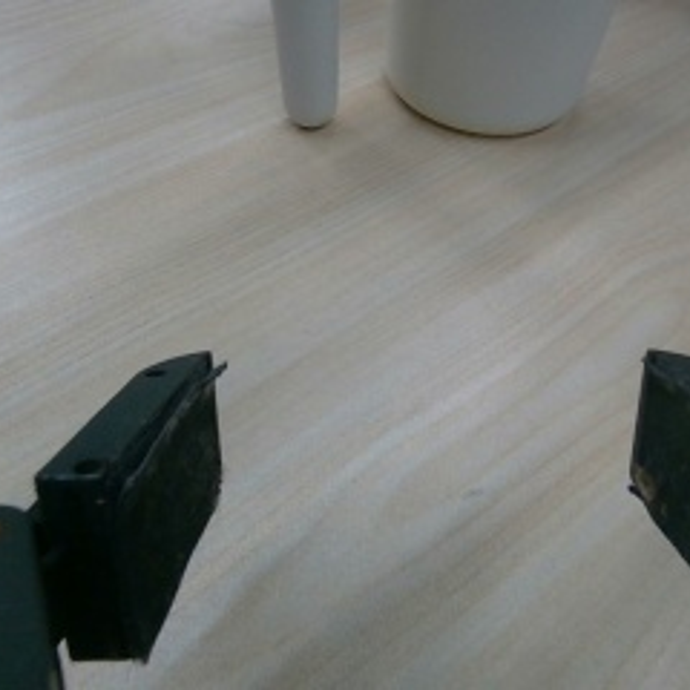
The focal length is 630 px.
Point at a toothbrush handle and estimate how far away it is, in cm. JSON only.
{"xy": [306, 56], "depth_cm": 17.9}
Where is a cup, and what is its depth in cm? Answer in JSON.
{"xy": [498, 56], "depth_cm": 18.4}
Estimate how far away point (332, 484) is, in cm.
13.5
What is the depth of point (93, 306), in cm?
15.8
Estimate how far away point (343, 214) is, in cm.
18.3
